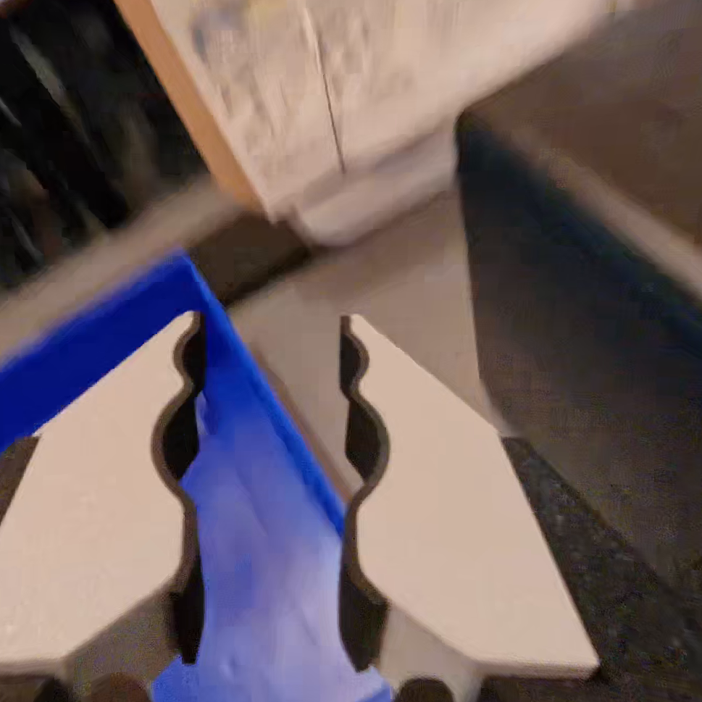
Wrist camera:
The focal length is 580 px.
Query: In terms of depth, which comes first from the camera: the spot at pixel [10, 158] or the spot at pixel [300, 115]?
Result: spot at pixel [300, 115]
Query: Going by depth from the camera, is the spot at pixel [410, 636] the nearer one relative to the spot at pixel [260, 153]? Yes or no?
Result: Yes.
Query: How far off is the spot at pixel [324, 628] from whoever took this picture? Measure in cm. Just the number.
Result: 32
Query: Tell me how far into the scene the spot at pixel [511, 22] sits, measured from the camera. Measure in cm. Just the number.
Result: 39
